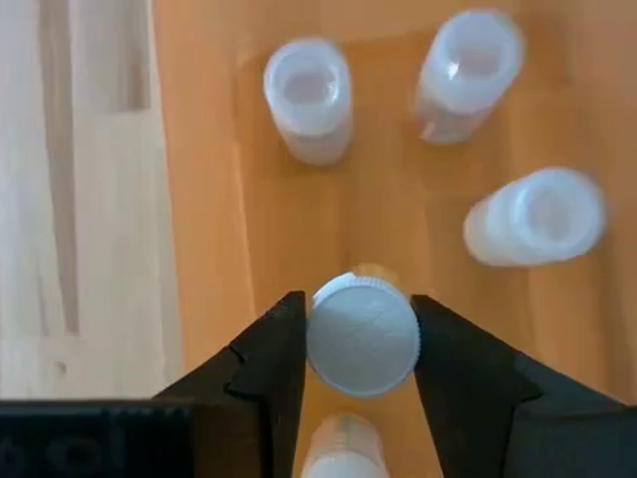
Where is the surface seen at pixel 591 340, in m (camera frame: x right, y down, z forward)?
(0.127, 0.047, 0.197)

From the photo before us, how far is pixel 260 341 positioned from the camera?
78 millimetres

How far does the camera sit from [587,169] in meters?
0.204

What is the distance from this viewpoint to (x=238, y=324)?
0.212m

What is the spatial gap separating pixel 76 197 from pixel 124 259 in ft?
0.141

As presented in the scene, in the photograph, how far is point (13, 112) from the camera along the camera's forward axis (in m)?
0.234

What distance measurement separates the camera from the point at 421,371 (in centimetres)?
9.4

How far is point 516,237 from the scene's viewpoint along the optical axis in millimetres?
146

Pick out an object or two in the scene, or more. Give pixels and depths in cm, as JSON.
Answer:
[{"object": "pill bottle", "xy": [360, 336], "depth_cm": 10.1}]

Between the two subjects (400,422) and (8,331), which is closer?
(400,422)

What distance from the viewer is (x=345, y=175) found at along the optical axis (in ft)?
0.704

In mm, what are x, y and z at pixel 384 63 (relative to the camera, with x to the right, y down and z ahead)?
(33, -89, 218)

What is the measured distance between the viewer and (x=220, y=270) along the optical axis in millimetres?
216

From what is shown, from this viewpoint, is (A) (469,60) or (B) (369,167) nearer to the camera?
(A) (469,60)

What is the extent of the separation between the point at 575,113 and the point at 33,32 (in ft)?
0.949

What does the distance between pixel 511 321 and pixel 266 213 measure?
12.9 cm

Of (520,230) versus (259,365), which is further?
(520,230)

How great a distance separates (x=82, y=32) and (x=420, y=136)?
19.1cm
